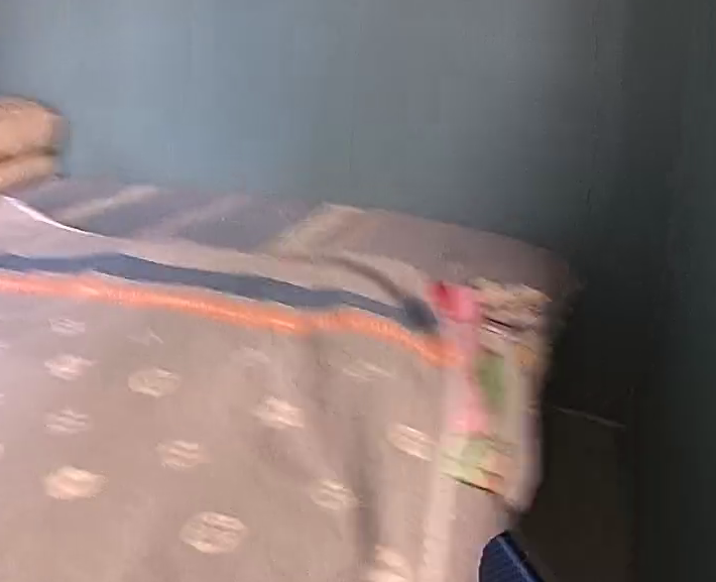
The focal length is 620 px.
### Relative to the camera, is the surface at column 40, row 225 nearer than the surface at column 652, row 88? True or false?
True

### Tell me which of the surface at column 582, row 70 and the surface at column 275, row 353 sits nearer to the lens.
The surface at column 275, row 353

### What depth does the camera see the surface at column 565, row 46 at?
150 centimetres

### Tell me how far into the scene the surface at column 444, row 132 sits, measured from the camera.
168 centimetres

